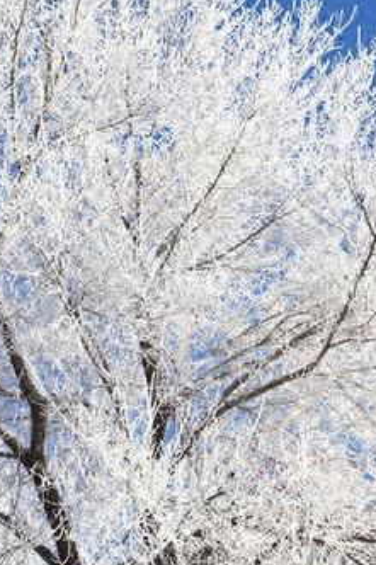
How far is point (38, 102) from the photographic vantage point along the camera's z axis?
8499 mm

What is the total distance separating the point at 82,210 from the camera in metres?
8.32

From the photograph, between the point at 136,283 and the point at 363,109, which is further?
the point at 363,109

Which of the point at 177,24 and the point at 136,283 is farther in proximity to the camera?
the point at 177,24

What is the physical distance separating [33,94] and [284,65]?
1.63 m

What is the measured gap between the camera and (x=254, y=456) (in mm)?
8435

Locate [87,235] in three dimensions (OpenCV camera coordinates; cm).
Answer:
(-58, -27, 802)

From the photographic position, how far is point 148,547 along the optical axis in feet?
24.0

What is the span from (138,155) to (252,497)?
2.36 meters

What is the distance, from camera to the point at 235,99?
9.05m

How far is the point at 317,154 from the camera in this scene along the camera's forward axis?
9.19 m

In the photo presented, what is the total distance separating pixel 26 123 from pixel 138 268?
1.23m

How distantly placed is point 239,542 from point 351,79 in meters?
3.36

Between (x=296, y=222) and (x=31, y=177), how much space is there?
199 cm

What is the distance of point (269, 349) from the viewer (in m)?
8.70

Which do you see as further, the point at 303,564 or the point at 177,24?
the point at 177,24

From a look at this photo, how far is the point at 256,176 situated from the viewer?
346 inches

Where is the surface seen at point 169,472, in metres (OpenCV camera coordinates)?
(-0.10, 1.02, 7.47)

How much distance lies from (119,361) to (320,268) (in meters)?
1.41

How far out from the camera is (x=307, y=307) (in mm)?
8706

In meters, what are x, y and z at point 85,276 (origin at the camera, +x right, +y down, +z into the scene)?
(-0.59, -0.04, 8.02)
